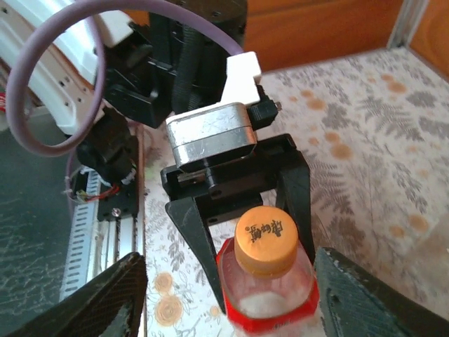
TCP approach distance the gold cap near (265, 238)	26 mm
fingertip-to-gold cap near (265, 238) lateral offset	16 mm to the right
